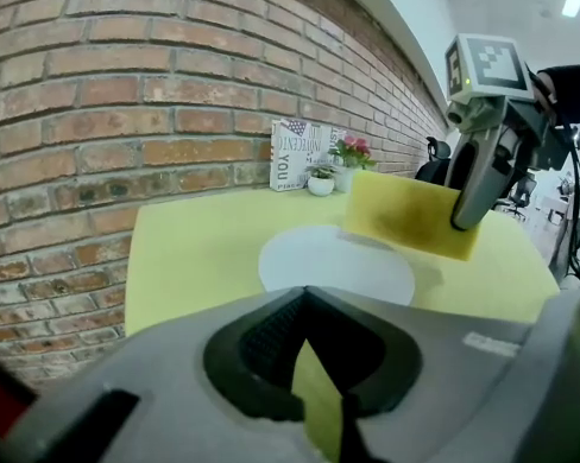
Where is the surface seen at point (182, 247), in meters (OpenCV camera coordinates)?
(-0.127, 0.022, 0.198)

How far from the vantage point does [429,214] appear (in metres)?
0.154

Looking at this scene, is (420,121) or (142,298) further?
(420,121)

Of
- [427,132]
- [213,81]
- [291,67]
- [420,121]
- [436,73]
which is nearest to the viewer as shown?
[213,81]

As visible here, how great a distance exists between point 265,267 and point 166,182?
11.16 inches

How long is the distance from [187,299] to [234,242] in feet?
0.309

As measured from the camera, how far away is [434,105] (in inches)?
45.00

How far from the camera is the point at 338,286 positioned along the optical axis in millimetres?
158

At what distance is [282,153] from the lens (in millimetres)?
380

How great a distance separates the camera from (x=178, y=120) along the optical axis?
0.870 ft

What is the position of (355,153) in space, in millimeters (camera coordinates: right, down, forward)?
(163, -189, 396)

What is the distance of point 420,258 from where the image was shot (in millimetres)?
203

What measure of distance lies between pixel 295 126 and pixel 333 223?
0.254 m

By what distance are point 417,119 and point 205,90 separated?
1390mm

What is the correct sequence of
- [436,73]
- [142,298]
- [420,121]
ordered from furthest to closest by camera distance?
[420,121] → [436,73] → [142,298]

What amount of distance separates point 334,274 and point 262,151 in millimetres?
344

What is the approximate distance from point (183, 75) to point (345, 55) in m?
0.517

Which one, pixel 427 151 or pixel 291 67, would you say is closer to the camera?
pixel 291 67

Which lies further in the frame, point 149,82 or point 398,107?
point 398,107

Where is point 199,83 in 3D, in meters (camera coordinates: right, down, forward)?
(-0.179, -0.274, 0.251)

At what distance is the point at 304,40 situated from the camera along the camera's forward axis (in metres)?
0.315

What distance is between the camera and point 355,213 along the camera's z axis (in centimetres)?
19.1

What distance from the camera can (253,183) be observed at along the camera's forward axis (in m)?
0.421
